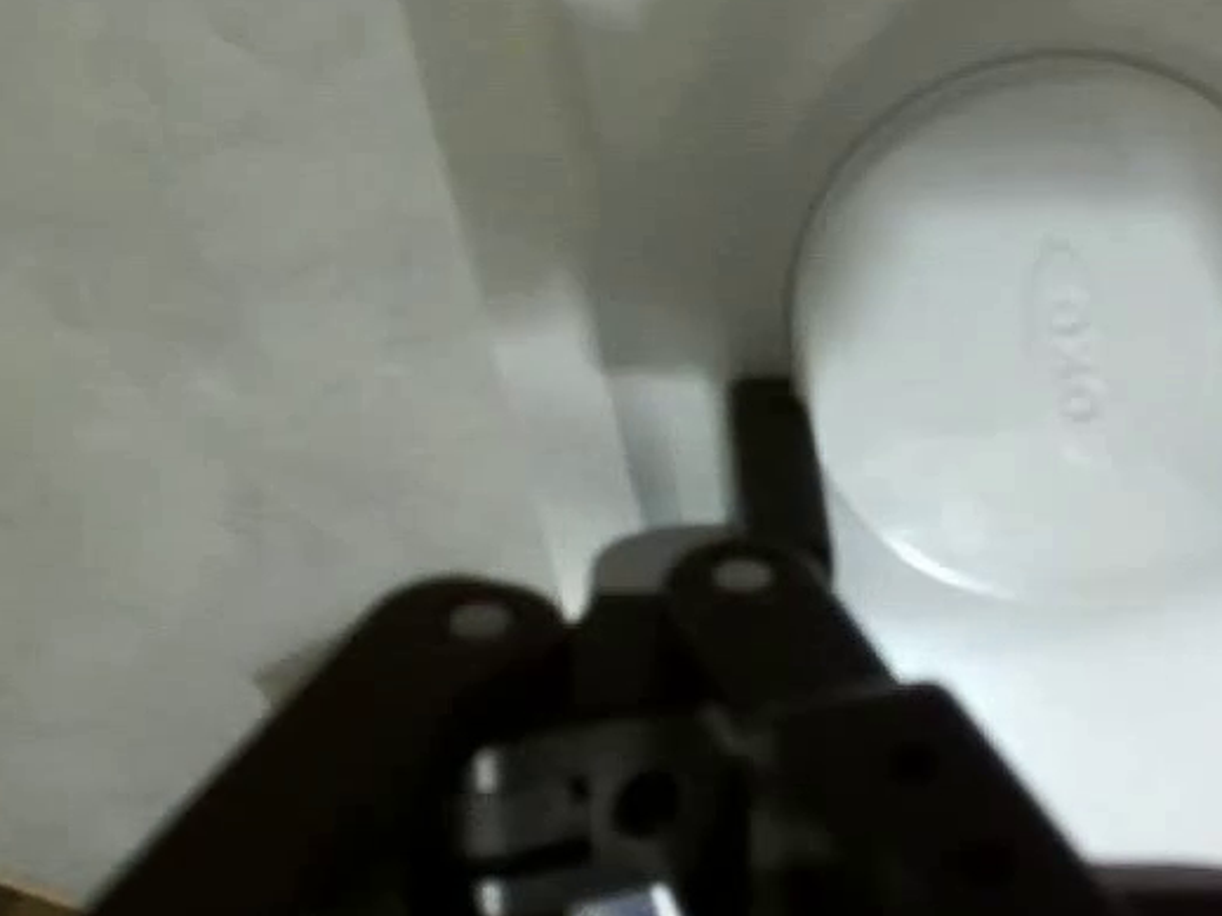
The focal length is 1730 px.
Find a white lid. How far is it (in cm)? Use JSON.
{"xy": [1070, 276], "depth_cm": 15.7}
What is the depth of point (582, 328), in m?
0.174
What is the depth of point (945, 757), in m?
0.097
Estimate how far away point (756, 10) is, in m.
0.166
